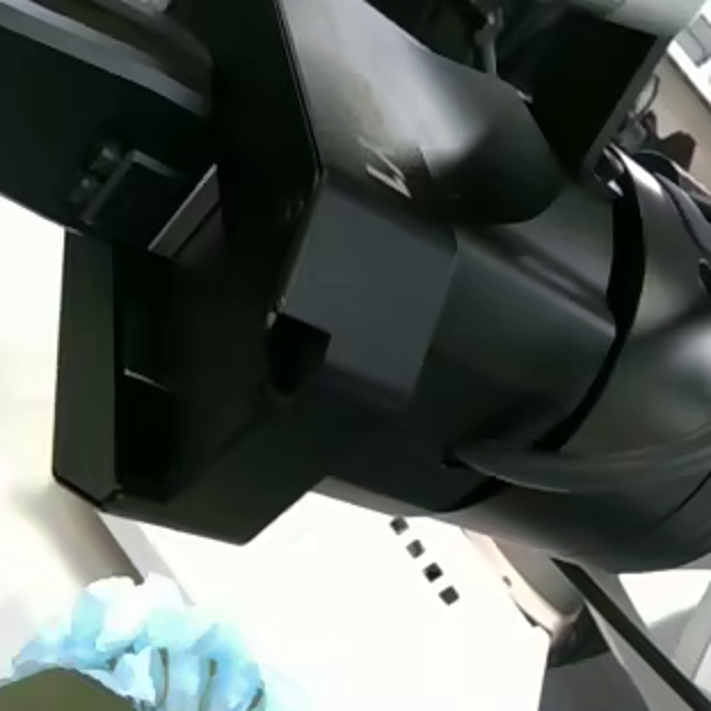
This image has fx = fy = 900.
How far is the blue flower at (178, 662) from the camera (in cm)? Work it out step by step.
Actual span ~ 12.5 cm
Opposite edges: (67, 619), (293, 707)
Span in the image = sqrt((293 - 67)**2 + (707 - 619)**2) = 243 px
Distance from the camera = focal length * actual span / span in the image = 900 * 12.5 / 243 = 46.3 cm
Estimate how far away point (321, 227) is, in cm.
10.0
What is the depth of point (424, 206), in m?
0.111
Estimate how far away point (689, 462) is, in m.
0.150
